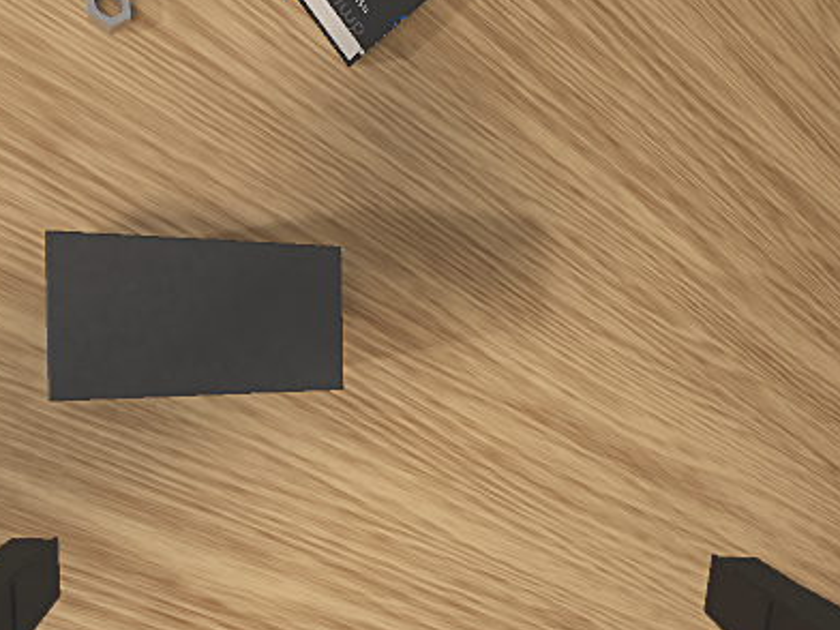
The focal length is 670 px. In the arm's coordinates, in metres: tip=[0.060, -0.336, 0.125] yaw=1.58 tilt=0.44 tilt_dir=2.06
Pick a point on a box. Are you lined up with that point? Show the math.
Box: pixel (189, 316)
Spot straight below the gripper: (171, 438)
Gap right in the picture ≈ -0.010 m (as if seen from straight overhead; perspective puts the point's pixel right of the landing spot)
Gap up in the picture ≈ 0.046 m
Picture right, in the arm's axes = (cos(yaw), sin(yaw)) = (cos(1.58), sin(1.58)) = (-0.009, 1.000)
Picture up, in the arm's axes = (-sin(yaw), cos(yaw)) = (-1.000, -0.009)
Move = gap right * picture right + gap up * picture up = -0.010 * (-0.009, 1.000) + 0.046 * (-1.000, -0.009) = (-0.046, -0.010) m
Goal = tip + move = (0.060, -0.336) + (-0.046, -0.010) = (0.014, -0.346) m
Distance to move = sqrt((-0.046)^2 + (-0.010)^2) = 0.047 m
Lined up (within 0.02 m)? 0.047 >= 0.02, so no
